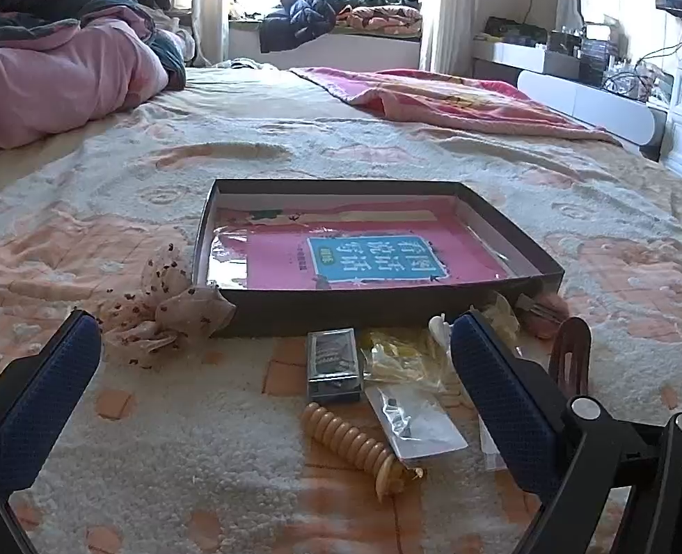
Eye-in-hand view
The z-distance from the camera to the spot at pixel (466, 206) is 499 millimetres.
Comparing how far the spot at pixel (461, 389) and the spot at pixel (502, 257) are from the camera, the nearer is the spot at pixel (461, 389).
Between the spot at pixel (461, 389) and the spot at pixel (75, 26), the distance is 931 millimetres.
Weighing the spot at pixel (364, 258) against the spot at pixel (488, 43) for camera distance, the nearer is the spot at pixel (364, 258).
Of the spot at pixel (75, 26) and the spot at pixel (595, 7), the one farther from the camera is the spot at pixel (595, 7).
